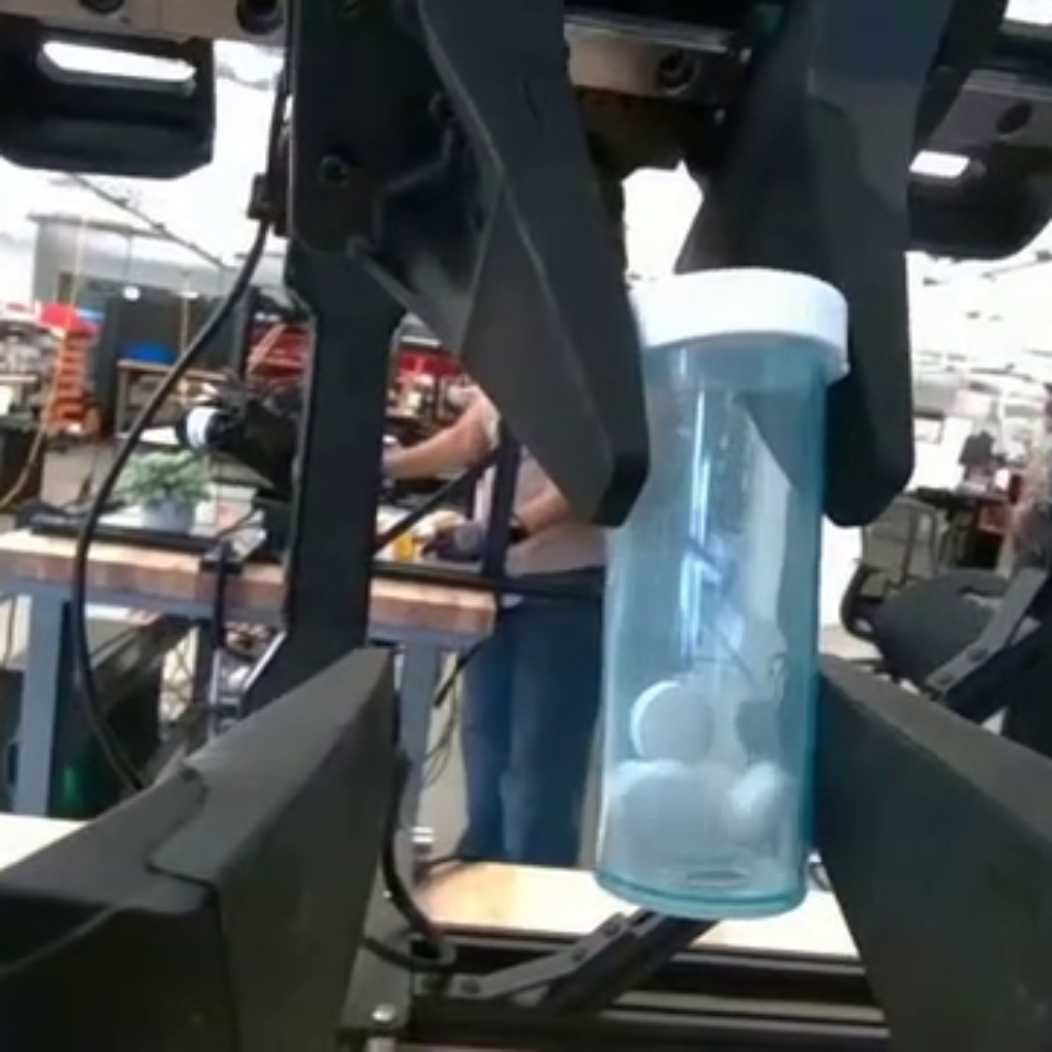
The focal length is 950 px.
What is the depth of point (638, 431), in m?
0.104
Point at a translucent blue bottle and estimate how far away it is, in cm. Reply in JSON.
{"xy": [714, 550], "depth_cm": 10.2}
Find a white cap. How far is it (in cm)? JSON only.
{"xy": [740, 302], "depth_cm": 10.1}
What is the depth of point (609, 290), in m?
0.107
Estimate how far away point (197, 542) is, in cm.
152.1
